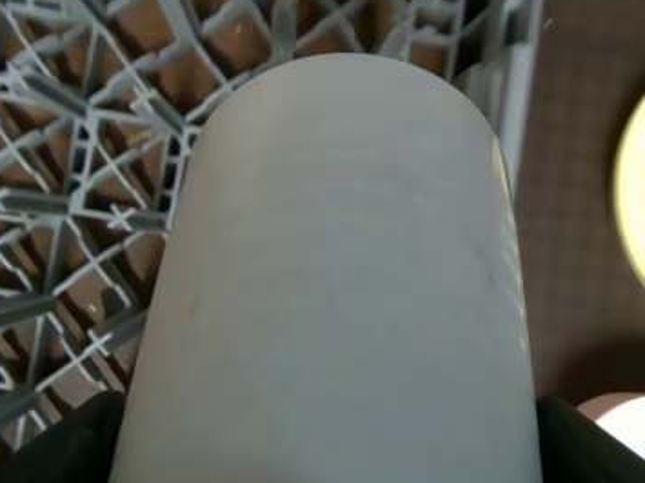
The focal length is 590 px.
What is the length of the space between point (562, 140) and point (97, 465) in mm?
341

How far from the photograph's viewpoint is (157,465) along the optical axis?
0.072 m

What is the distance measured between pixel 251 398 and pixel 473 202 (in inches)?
1.86

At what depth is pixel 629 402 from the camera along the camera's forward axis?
0.315 metres

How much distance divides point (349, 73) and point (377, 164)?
0.020 metres

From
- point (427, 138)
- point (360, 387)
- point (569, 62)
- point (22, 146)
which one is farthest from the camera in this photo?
point (569, 62)

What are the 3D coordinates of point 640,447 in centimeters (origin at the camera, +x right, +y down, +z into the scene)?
(18.1, 11.7, 33.6)

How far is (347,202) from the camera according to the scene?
85mm

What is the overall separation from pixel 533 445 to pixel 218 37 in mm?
306

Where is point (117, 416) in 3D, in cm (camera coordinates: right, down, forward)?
(-3.1, 2.6, 8.9)

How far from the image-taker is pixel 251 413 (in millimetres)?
70

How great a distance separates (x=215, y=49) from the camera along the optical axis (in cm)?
33.6

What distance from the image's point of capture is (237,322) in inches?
3.03

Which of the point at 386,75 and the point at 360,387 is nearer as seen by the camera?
the point at 360,387

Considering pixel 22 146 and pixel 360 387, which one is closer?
pixel 360 387

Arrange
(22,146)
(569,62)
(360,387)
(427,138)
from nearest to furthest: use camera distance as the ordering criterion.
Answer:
(360,387) → (427,138) → (22,146) → (569,62)

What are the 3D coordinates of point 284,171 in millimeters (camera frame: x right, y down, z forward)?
(-6, -11, 89)

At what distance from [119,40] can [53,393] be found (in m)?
0.204

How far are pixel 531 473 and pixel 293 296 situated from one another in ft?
0.129

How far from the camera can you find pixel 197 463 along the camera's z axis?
6.9 cm

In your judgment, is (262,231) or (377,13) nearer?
(262,231)

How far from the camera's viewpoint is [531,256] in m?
0.357

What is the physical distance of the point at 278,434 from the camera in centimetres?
6.8
